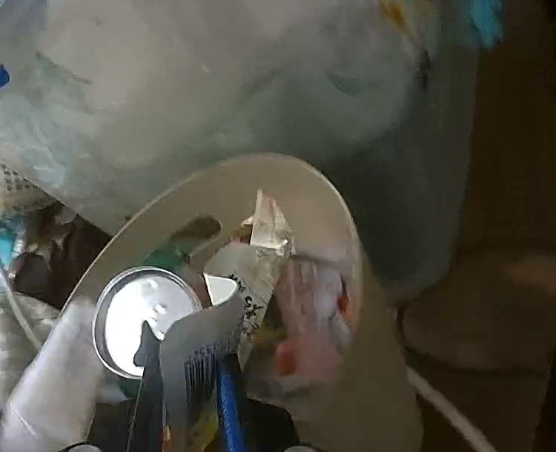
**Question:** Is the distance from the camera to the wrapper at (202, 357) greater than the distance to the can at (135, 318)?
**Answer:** no

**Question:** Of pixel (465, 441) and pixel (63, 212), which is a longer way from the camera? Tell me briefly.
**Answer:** Pixel (63, 212) sits farther back.

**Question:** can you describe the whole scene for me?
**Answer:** the camera looks down into a pale bin holding a can seen end-on, torn wrappers and some pinkish plastic. dark gripper parts with a blue strip reach in from the bottom, near a silvery piece of packaging. a big translucent plastic bag sits behind the bin, and the floor on the right is dark brown.

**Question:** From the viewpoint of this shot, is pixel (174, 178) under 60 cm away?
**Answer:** yes

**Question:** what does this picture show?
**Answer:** it shows a gripper reaching over a beige bin with a can and crumpled packaging inside, next to a large plastic bag.

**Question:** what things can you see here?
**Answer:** a beige bin, a can, torn wrappers, pinkish plastic, a big translucent bag and part of a gripper.

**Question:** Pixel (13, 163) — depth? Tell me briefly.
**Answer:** It's roughly 39.4 cm from the lens.

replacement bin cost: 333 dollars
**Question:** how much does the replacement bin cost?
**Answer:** the replacement bin costs 333 dollars.

